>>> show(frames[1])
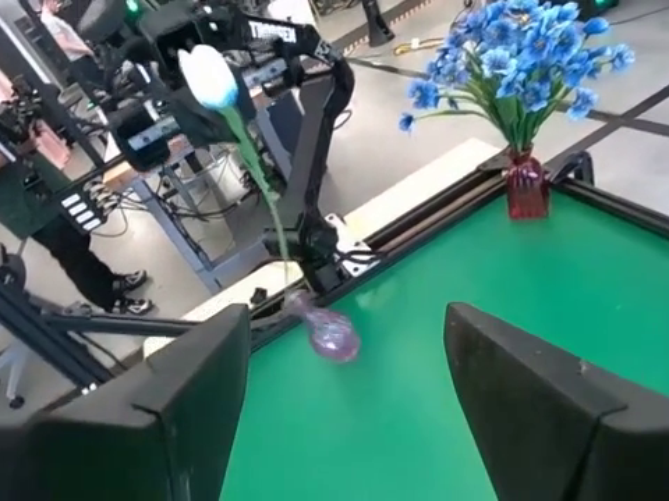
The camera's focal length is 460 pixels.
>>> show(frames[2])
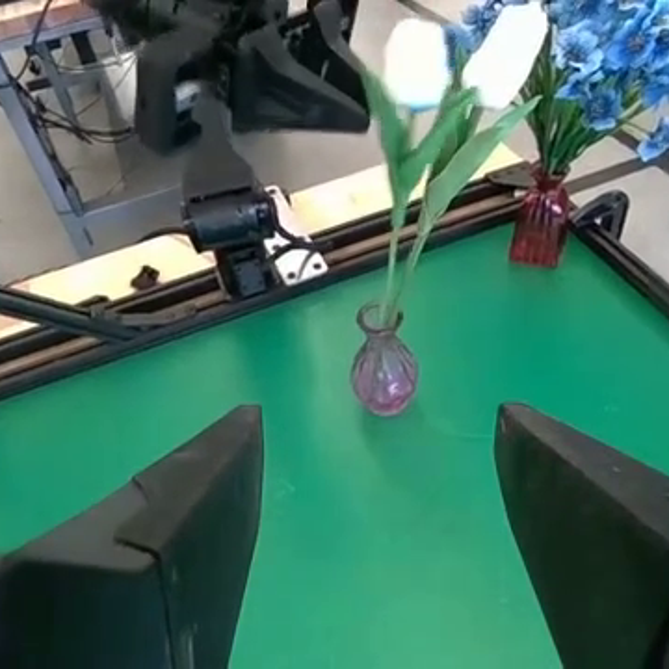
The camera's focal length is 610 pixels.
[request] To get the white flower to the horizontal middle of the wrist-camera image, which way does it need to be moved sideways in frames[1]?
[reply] right
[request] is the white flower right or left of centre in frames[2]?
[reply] right
